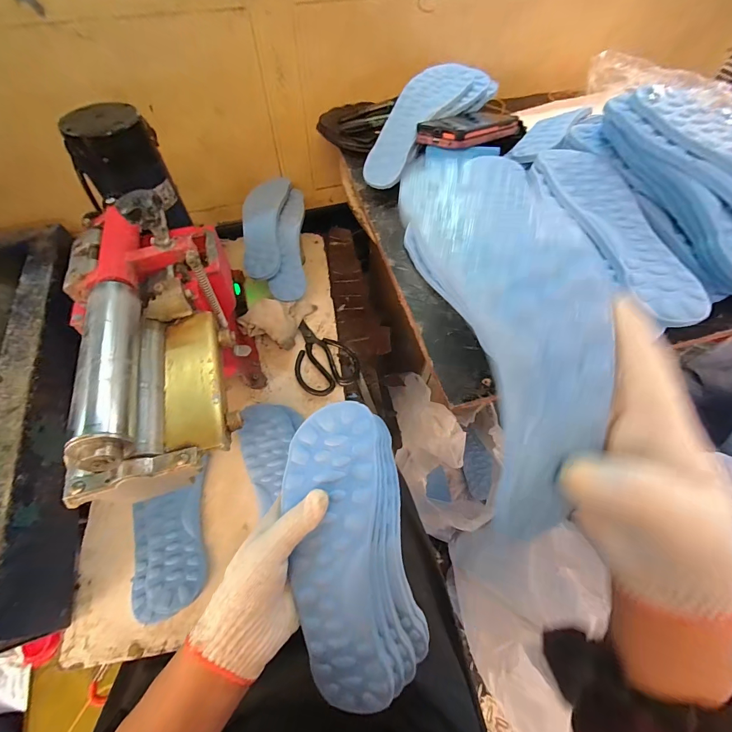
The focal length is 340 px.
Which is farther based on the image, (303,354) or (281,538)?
(303,354)

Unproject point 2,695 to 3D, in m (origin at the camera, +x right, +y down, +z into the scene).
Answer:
(-0.702, 0.637, 0.649)

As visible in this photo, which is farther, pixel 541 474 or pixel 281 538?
pixel 281 538

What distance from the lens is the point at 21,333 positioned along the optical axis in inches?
17.79

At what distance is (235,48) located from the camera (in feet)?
1.592

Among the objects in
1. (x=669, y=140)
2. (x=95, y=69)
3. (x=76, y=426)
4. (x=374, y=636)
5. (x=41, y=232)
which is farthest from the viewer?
(x=41, y=232)

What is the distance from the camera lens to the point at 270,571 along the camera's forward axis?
23.9 cm

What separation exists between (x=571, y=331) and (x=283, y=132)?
632 millimetres

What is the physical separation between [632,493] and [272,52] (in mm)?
690

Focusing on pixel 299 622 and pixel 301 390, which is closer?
pixel 299 622

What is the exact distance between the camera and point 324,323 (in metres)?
0.611

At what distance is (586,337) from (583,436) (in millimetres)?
53

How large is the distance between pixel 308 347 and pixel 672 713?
0.526 m

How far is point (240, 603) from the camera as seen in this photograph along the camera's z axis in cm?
22.9

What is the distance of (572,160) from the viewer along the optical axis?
0.378 m

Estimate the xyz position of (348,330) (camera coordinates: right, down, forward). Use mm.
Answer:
(-32, -66, 629)

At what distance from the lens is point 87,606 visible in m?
0.391

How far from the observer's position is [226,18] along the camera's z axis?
17.99 inches

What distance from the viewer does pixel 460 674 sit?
37.6cm

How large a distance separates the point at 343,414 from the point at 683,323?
0.292m

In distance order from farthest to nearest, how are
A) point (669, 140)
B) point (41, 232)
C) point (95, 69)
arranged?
point (41, 232) > point (95, 69) > point (669, 140)

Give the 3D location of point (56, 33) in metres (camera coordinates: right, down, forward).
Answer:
(-0.398, -0.427, 0.432)

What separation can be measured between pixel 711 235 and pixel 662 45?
642mm
